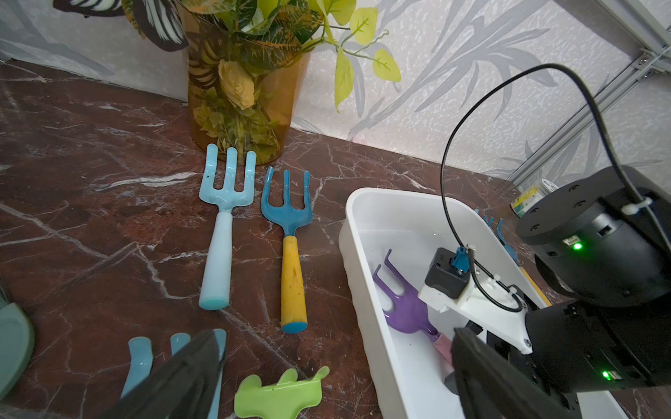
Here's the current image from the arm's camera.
(1) Does the TCP fall short of the yellow handle near (294, 315) after 200 mm along its heading?
Solution: no
(2) By how much, and which way, is the yellow handle near (294, 315) off to the side of the gripper (mm)? Digits only. Count right as positive.
Solution: -38
